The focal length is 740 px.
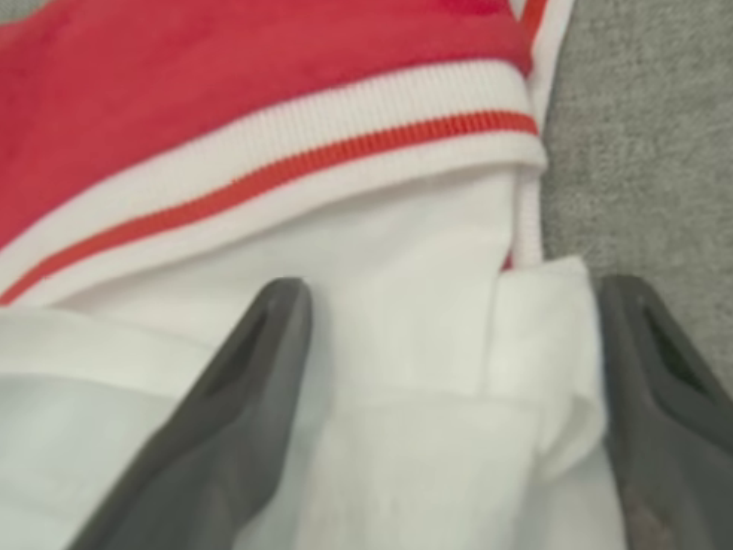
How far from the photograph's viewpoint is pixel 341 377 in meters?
0.097

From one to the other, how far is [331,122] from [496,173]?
0.080 ft

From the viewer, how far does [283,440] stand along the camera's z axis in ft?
0.292

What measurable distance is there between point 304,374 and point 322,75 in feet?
0.140

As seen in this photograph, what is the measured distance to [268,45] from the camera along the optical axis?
11.2 centimetres

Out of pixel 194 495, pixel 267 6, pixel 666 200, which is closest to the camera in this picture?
pixel 194 495

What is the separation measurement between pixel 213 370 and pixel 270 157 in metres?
0.033

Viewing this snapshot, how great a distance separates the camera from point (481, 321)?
0.092 metres

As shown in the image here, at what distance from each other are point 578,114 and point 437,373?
0.142ft

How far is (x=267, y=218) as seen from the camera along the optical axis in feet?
0.338

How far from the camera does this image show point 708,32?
101mm

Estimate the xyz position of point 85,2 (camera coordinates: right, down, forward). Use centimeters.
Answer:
(-4.8, -4.7, 12.8)

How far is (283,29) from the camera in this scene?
11.3cm

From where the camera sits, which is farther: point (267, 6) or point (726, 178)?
point (267, 6)

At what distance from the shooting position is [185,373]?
0.101m

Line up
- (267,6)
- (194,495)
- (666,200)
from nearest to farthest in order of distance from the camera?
(194,495)
(666,200)
(267,6)

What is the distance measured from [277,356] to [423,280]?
0.022 metres

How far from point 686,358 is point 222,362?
0.176 feet

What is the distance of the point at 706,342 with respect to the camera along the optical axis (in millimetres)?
88

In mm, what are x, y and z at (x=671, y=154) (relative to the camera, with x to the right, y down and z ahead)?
(42, -16, 97)

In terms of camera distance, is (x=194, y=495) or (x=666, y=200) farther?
(x=666, y=200)

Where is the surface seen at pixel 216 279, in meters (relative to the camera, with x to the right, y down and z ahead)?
(-0.021, 0.001, 0.108)

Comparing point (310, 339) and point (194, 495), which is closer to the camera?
point (194, 495)
